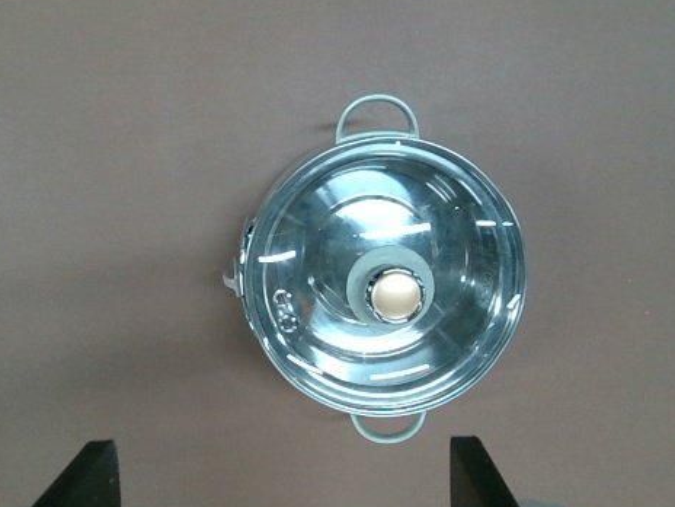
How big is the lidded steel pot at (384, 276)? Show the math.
Physical span ≈ 24.7 cm
Opposite edges: (287, 380), (479, 172)
Apparent span = √((479 - 287)² + (380 - 172)²) = 283 px
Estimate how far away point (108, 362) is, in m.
0.616
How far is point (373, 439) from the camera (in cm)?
63.4
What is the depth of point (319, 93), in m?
0.586
